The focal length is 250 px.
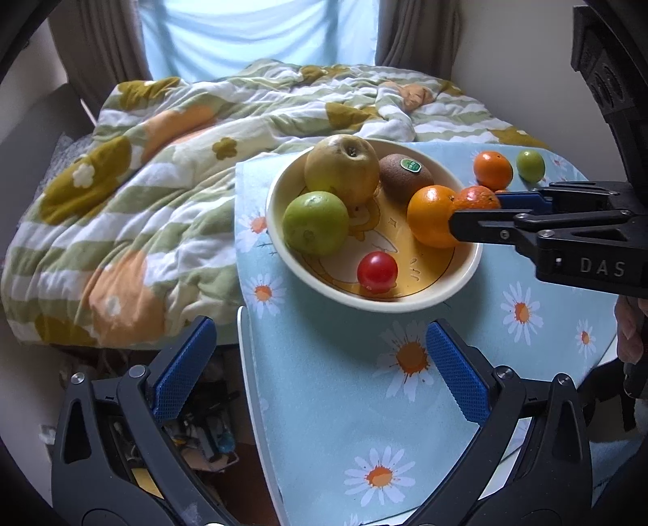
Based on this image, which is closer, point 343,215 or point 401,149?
point 343,215

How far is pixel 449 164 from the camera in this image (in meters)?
0.301

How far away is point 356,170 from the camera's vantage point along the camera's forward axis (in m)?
0.202

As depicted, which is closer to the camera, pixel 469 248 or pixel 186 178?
pixel 469 248

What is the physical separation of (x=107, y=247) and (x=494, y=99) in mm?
1608

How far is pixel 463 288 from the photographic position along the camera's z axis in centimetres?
20.2

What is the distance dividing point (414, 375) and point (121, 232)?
63.3 cm

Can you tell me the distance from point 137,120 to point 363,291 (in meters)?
0.910

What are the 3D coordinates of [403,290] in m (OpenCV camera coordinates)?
(0.066, 0.035, 0.195)

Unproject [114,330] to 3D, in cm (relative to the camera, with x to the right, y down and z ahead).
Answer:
(-44.0, 17.6, 36.9)

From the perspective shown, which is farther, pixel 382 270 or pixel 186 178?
pixel 186 178

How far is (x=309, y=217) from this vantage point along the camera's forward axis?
7.06 inches

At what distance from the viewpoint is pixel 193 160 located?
0.539 m

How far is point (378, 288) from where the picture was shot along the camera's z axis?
17.9cm

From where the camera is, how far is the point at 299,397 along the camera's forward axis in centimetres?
15.5

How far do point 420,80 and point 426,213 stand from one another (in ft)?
3.706

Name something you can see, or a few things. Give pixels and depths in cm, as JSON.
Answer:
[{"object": "red tomato", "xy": [377, 271], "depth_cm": 17.8}]

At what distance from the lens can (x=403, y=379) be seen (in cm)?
16.2
